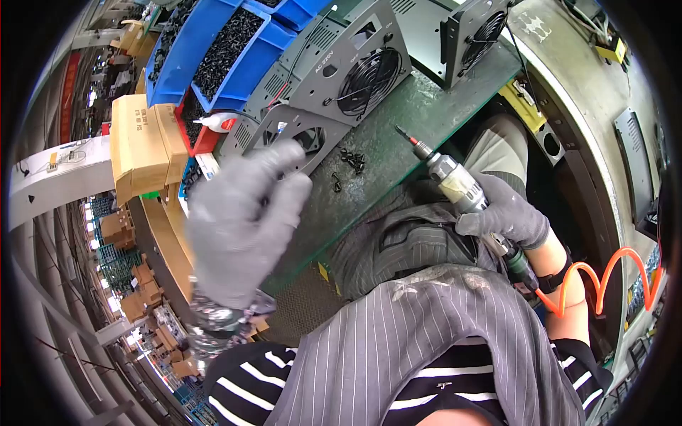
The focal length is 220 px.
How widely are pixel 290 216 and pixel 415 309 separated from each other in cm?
15.7

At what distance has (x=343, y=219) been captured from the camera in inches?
13.04

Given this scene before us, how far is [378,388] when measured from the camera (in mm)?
149

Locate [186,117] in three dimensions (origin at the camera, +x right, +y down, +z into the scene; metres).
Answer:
(-0.377, -0.245, 0.383)

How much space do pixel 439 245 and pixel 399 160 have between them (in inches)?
6.07

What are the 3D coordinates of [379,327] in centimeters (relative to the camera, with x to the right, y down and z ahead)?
(3.8, 11.3, 20.8)

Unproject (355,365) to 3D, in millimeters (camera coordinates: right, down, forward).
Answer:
(11, 134, 168)

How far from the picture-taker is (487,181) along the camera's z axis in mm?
219

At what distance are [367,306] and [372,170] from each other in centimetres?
17.7

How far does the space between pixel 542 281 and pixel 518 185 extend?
218mm

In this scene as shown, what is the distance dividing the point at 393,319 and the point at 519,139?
1.454 ft

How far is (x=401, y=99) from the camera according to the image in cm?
25.4

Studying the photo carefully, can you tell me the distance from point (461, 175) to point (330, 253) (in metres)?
0.364

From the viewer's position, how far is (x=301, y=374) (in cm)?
16.2

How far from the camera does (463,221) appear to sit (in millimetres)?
214

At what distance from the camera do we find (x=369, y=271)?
1.279 feet

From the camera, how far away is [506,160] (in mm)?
339

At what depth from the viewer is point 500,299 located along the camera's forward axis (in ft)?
0.607
